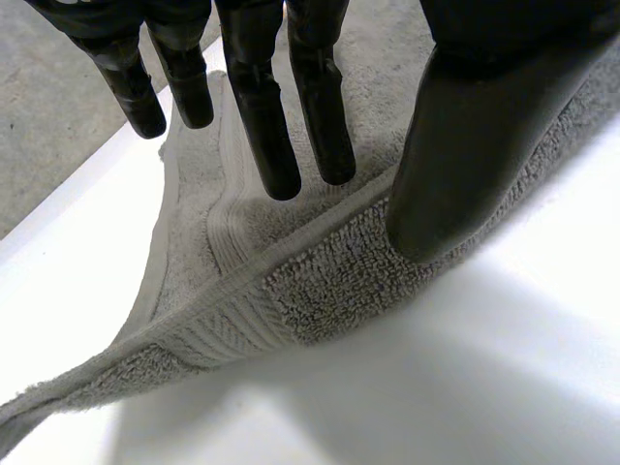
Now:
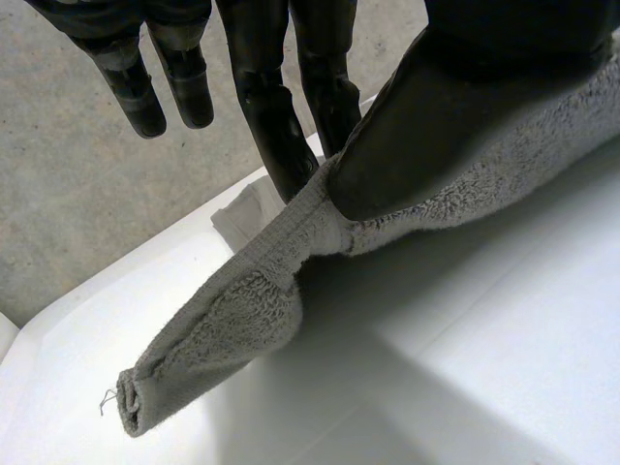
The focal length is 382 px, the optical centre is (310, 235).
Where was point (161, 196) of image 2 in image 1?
[4, 187]
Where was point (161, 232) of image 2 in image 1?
[18, 224]
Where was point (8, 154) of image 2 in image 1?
out of view
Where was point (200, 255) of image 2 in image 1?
[48, 251]
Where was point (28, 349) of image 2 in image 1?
out of view
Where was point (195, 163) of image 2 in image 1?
[34, 144]
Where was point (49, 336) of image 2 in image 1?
out of view
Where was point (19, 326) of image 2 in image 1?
out of view
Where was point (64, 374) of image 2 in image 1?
out of view
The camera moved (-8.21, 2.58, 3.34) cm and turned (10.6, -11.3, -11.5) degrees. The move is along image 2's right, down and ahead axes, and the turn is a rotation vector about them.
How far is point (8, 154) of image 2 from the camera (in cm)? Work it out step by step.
In image 1: out of view, so can't triangulate
Depth by eye ≈ 52.4 cm
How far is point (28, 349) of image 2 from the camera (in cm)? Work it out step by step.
In image 1: out of view, so can't triangulate
Depth by eye ≈ 43.4 cm
